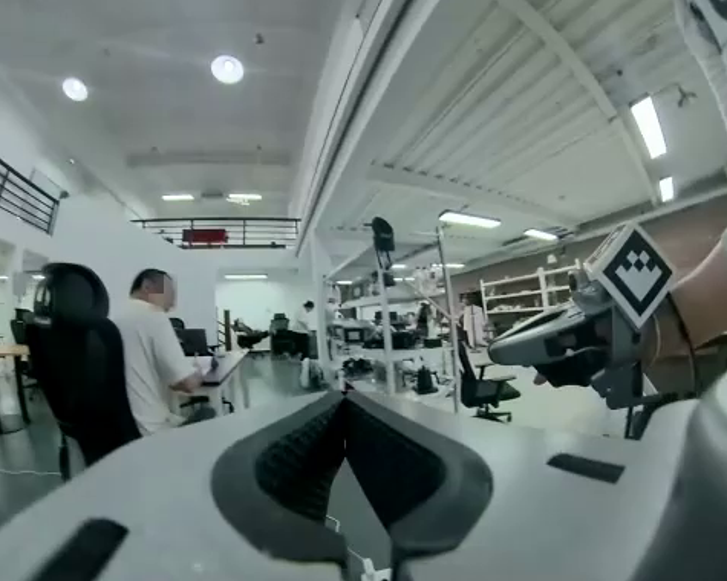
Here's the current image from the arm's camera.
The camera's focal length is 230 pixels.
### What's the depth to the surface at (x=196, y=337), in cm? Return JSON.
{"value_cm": 152.9}

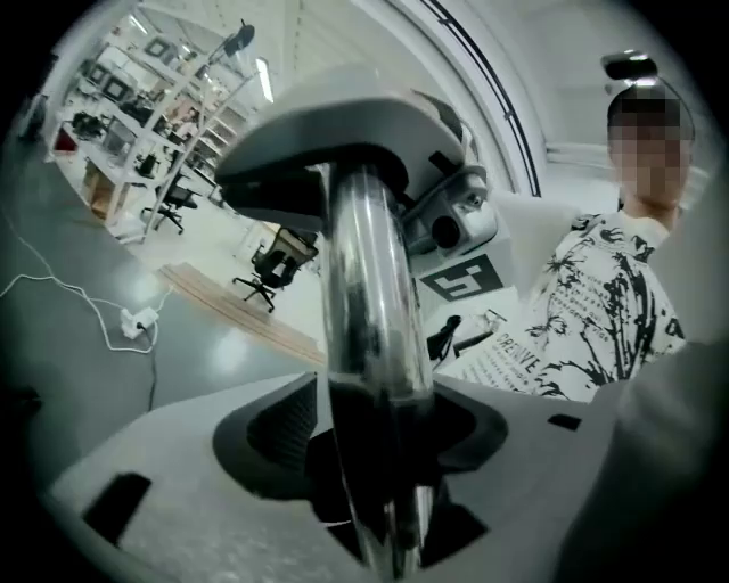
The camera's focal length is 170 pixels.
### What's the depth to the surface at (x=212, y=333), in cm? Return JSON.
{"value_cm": 90.2}

